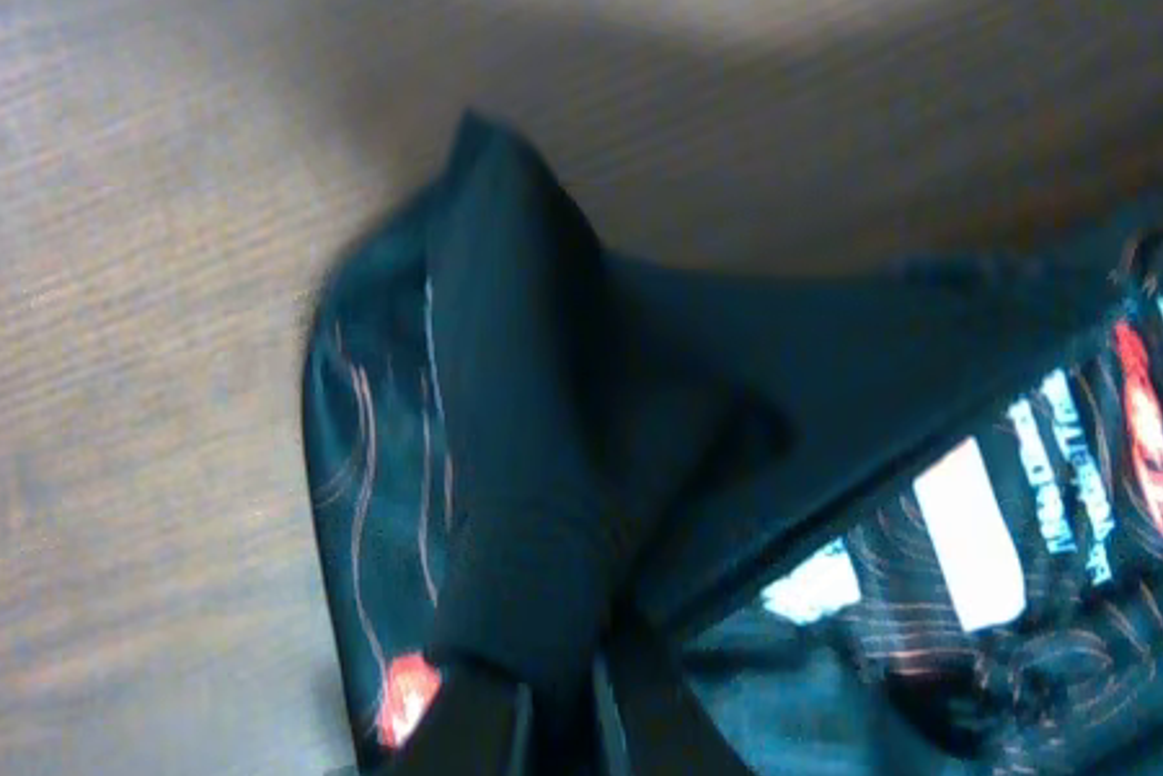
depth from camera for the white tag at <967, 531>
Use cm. ~28.3 cm.
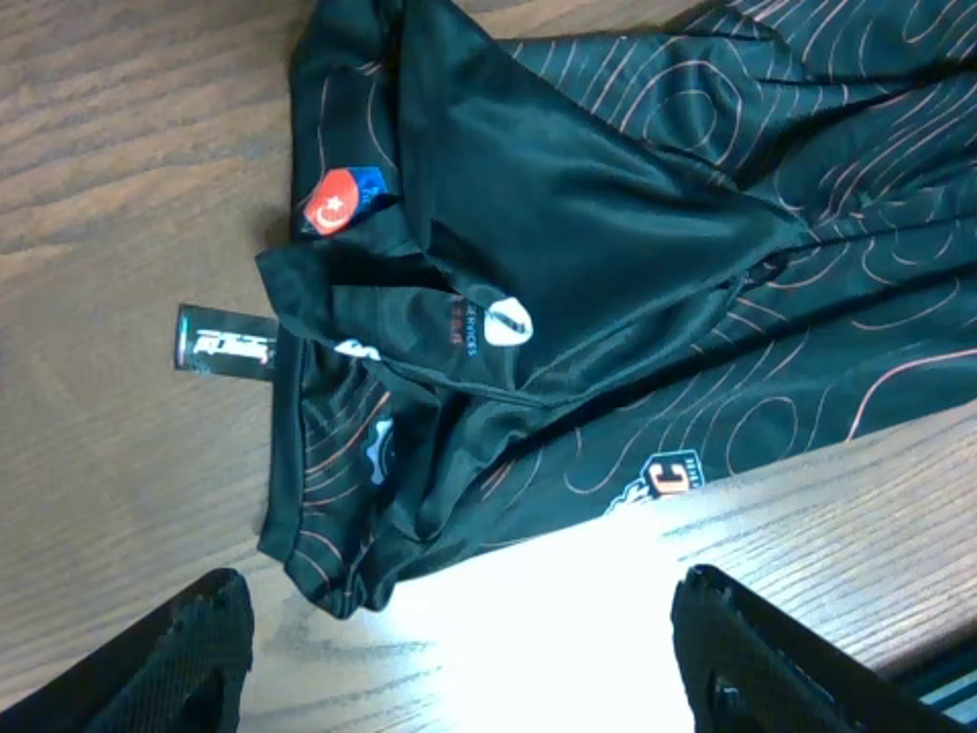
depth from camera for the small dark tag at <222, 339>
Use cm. ~31.0 cm.
